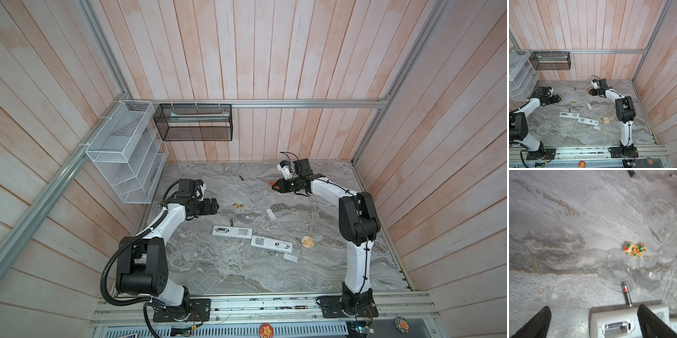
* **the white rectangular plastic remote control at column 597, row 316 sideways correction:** Right by 8 mm
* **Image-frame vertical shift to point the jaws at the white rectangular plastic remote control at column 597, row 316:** Down
